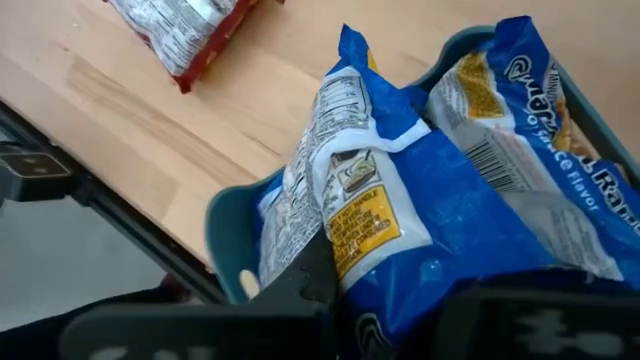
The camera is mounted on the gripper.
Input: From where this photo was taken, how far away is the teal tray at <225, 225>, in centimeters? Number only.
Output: 19.8
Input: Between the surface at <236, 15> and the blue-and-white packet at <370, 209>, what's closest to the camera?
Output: blue-and-white packet at <370, 209>
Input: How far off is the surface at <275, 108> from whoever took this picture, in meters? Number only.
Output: 0.265
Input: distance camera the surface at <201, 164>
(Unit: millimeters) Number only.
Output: 289
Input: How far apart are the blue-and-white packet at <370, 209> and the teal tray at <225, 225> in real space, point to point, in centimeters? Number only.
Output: 13.6
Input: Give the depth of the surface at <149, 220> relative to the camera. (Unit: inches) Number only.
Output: 12.4
